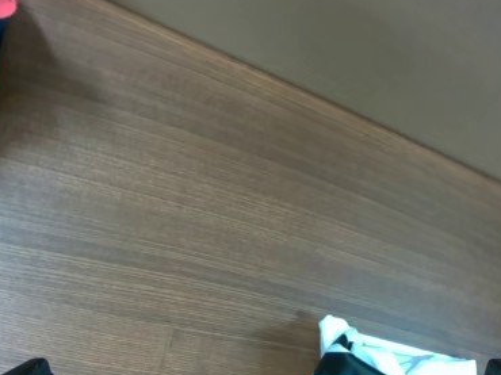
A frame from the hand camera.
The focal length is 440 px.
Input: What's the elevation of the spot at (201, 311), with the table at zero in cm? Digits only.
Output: 0.0
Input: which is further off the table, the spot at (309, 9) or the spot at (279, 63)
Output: spot at (309, 9)
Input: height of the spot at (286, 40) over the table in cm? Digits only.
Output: 6.0
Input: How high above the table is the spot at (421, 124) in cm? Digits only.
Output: 3.4
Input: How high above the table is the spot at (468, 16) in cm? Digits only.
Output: 18.0
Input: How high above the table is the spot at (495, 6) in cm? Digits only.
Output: 19.9
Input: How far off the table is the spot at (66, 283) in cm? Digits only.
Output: 0.0
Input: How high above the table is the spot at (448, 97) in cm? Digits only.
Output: 9.0
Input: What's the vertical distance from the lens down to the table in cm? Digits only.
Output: 39.7
